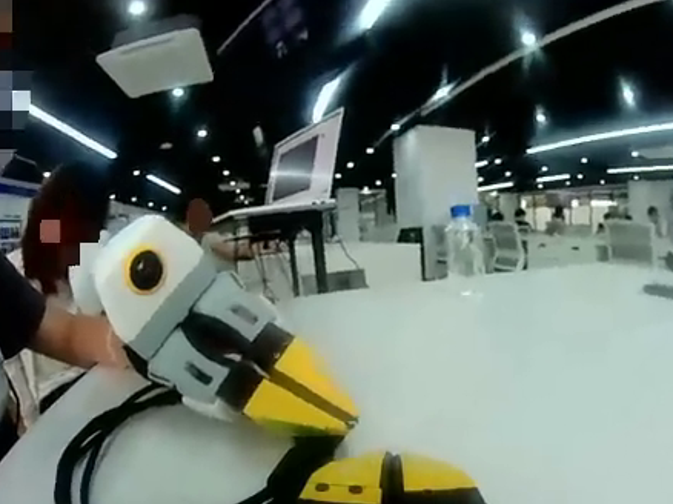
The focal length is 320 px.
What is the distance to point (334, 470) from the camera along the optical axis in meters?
0.080

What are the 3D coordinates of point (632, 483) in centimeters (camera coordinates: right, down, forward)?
(11.7, 9.3, 6.4)

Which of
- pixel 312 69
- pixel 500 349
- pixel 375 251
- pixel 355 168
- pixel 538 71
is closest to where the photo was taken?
pixel 500 349

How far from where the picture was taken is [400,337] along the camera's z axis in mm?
313

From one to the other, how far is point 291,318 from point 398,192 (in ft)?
16.325

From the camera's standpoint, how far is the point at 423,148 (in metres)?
4.690

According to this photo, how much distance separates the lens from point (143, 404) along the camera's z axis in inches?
7.70

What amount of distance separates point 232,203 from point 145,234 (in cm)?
620.9

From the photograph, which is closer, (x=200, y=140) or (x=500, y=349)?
(x=500, y=349)

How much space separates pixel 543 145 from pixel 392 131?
2482 millimetres

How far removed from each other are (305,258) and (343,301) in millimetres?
1373

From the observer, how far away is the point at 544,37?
2.081 m

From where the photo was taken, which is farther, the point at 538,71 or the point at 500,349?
the point at 538,71

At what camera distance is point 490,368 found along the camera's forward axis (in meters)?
0.211

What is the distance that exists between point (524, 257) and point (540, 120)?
9.448 feet

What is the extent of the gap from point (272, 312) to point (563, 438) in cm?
17.3

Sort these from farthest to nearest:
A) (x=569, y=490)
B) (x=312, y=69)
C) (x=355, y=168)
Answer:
1. (x=355, y=168)
2. (x=312, y=69)
3. (x=569, y=490)

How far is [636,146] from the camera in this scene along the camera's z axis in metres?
3.428

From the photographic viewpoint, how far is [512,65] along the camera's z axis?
9.877 feet

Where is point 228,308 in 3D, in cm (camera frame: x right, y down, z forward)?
(-6.8, 3.2, 19.3)

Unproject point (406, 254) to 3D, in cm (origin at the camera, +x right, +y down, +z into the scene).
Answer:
(46.3, 1.3, 212.7)

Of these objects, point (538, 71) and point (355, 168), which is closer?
point (538, 71)

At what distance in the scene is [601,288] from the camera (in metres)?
0.419
